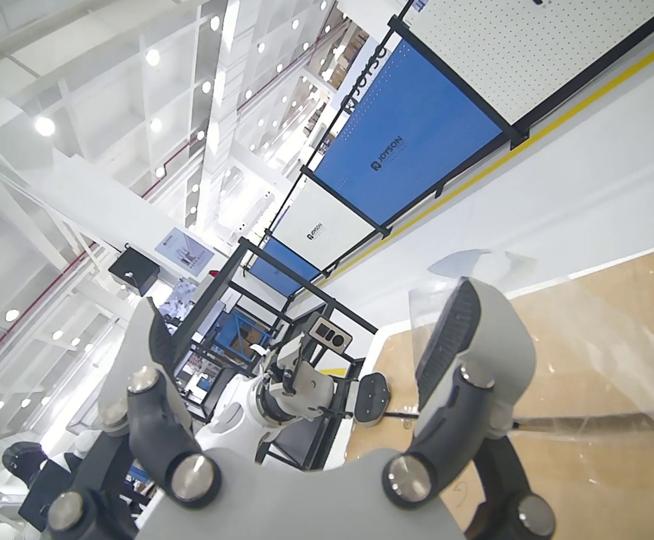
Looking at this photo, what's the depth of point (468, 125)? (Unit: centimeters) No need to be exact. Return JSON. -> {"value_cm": 212}
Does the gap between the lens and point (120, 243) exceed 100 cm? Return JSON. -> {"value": true}
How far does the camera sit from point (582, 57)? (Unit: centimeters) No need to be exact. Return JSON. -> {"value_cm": 158}
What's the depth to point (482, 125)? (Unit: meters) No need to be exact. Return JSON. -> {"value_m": 2.09}
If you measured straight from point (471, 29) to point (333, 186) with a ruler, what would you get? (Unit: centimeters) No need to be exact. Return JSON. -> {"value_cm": 160}
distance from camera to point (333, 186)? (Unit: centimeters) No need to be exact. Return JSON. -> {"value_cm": 289}
